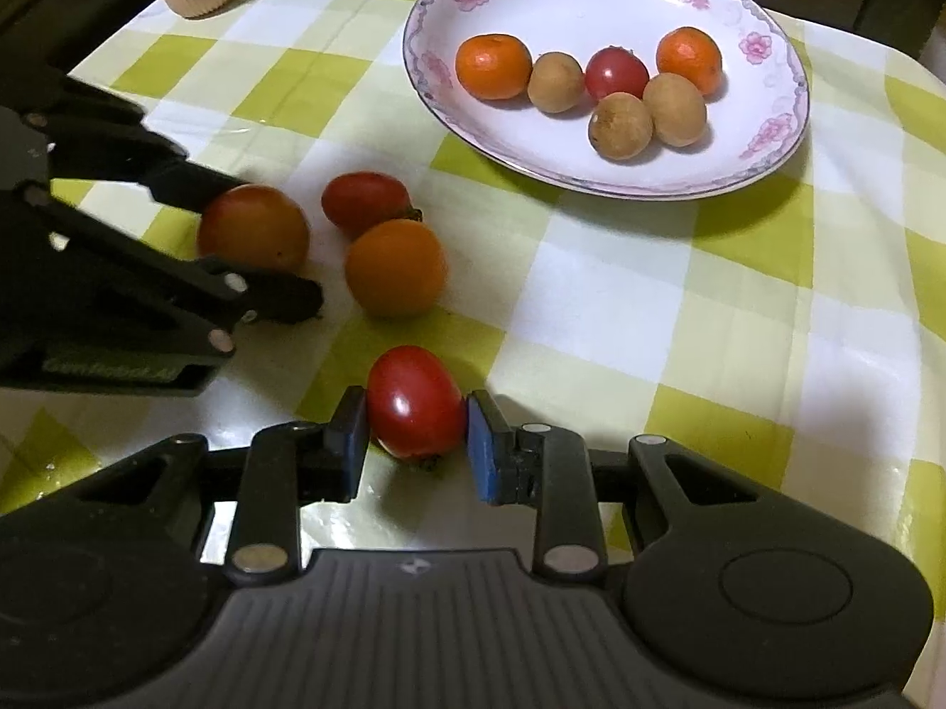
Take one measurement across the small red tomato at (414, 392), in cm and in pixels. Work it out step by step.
Physical size ≈ 3.1 cm
Edge pixels: (410, 345), (422, 461)
Size in pixels = √((422 - 410)² + (461 - 345)²) = 117 px
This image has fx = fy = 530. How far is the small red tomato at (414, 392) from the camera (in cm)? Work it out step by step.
Distance from the camera = focal length · physical size / size in pixels = 530 · 3.1 / 117 = 14.0 cm
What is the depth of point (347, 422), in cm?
11.2
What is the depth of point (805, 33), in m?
0.220
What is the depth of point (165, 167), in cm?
17.8
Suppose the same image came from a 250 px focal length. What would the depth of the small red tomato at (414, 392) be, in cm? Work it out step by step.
Distance from the camera = focal length · physical size / size in pixels = 250 · 3.1 / 117 = 6.6 cm
